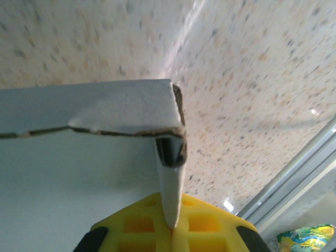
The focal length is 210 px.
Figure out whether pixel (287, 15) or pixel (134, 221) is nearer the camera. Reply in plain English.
Comparing pixel (134, 221) with pixel (287, 15), the nearer to the camera is pixel (134, 221).
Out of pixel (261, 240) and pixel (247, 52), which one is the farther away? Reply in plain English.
Checking pixel (261, 240) against pixel (247, 52), the farther from the camera turns out to be pixel (247, 52).
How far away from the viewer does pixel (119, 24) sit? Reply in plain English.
Measured from the camera, pixel (119, 24) is 8.0 cm away.
